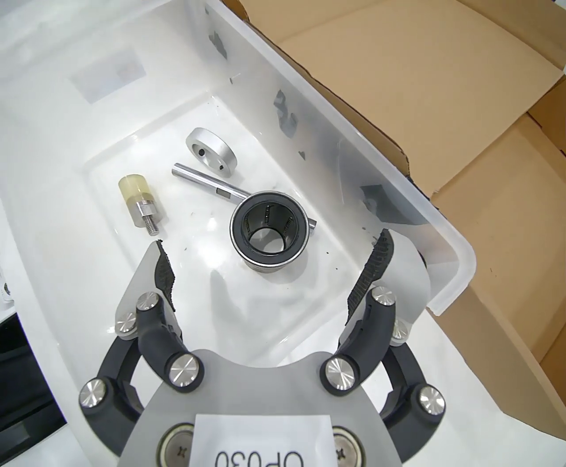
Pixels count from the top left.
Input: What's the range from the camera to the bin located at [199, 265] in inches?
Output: 7.8 in.
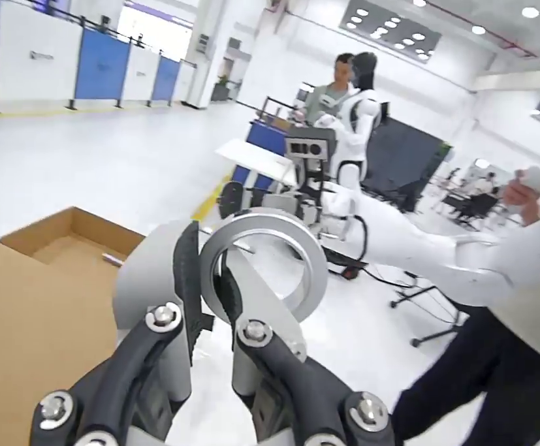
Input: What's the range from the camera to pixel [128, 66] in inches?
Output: 200.6 in.
